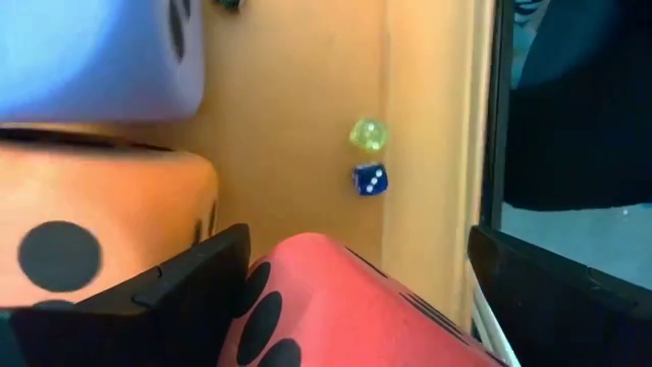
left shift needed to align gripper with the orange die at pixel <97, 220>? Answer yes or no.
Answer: yes
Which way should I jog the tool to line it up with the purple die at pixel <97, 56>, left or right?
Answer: left
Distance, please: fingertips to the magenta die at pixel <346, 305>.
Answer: 49mm
